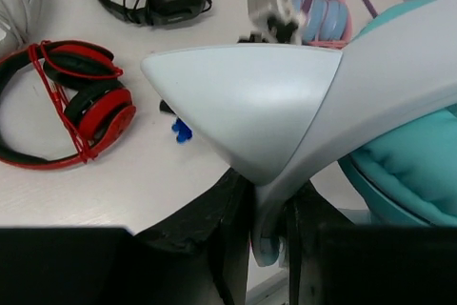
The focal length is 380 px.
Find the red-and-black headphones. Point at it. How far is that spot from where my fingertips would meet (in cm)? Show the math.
Where the fingertips would meet: at (269, 167), depth ≈ 14.9 cm
Red-and-black headphones: at (99, 112), depth ≈ 45.6 cm
Ahead = object depth − fingertip depth = 45.6 − 14.9 = 30.7 cm
Right of the fingertips ≈ -22.1 cm
Down from the fingertips ≈ -3.2 cm
Distance = √(ahead² + right² + down²) = √(30.7² + (-22.1)² + (-3.2)²) = 38.0 cm
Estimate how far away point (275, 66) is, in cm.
10.2
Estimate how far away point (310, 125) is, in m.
0.10
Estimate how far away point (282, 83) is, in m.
0.10
